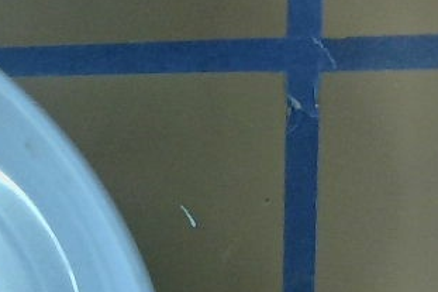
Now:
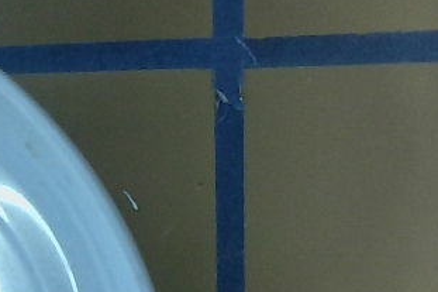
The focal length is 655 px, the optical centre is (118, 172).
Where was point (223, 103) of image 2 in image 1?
[295, 110]
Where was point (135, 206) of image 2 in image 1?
[193, 223]
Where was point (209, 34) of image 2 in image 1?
[282, 34]
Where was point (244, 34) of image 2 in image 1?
[322, 34]
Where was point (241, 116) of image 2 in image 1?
[316, 125]
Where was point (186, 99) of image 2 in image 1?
[254, 105]
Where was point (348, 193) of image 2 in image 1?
[437, 215]
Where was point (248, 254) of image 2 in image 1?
[319, 280]
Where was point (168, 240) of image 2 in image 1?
[228, 261]
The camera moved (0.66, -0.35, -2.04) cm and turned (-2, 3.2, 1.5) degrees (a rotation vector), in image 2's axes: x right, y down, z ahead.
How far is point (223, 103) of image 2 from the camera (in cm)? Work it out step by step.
Same point in image 1: (295, 110)
Lens distortion: small
With the camera's turn undone = (295, 110) rotated by (2, -3.2, -1.5) degrees = (255, 84)
Disparity in x = 255 - 223 = 32 px
Pixels from centre = 255 - 118 = 137 px
Depth = (focal length * move right - pixels from centre * move ahead) / disparity = (655 * 0.66 - 137 * (-2.04)) / 32 = (432.3 - (-279.48)) / 32 = 711.78 / 32 = 22.2 cm
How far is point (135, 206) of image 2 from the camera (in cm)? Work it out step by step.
Same point in image 1: (193, 223)
Lens distortion: small
With the camera's turn undone = (193, 223) rotated by (2, -3.2, -1.5) degrees = (157, 198)
Disparity in x = 157 - 135 = 22 px
Pixels from centre = 157 - 118 = 39 px
Depth = (focal length * move right - pixels from centre * move ahead) / disparity = (655 * 0.66 - 39 * (-2.04)) / 22 = (432.3 - (-79.56)) / 22 = 511.86 / 22 = 23.3 cm
